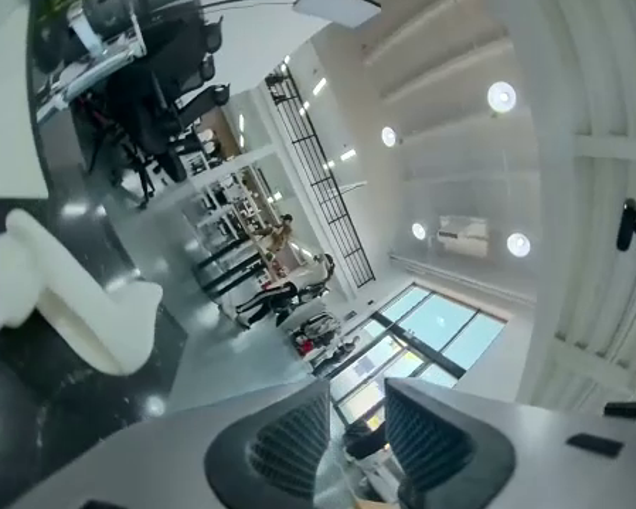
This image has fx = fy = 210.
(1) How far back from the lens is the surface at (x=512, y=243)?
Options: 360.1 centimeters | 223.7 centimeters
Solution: 360.1 centimeters
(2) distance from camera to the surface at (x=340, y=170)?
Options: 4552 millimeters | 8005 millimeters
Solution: 8005 millimeters
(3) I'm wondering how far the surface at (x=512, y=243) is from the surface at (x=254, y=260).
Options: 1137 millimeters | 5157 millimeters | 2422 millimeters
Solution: 5157 millimeters
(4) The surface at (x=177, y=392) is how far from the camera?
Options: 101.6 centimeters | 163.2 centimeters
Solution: 101.6 centimeters
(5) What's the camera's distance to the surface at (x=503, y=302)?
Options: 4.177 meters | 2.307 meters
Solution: 4.177 meters
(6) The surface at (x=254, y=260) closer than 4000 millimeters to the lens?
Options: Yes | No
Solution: Yes
